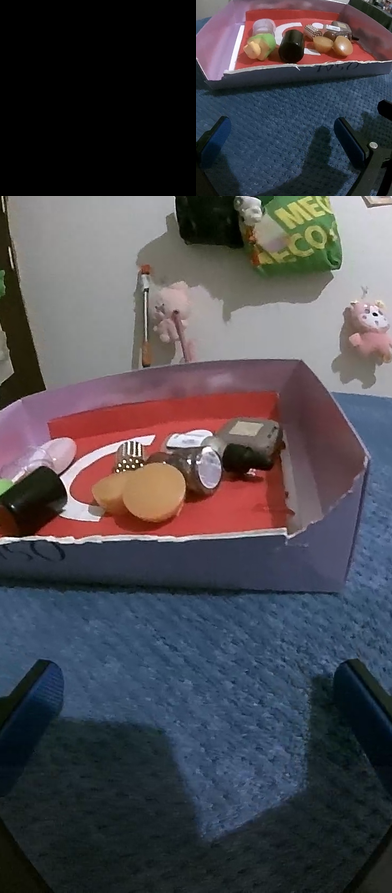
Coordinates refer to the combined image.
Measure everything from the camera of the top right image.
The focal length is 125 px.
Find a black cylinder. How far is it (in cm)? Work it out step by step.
Position in the image: (292, 46)
Edges: (279, 46), (304, 46)
Size in the image = 304 - 279 = 25 px
Physical size ≈ 3.2 cm
Distance from the camera = focal length × physical size / size in the image = 125 × 3.2 / 25 = 16.0 cm
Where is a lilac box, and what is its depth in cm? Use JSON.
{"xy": [215, 38], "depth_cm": 16.5}
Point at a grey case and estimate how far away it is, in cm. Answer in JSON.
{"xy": [340, 26], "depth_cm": 24.9}
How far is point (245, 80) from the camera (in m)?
0.129
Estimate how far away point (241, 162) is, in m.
0.092
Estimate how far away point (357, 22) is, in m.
0.250
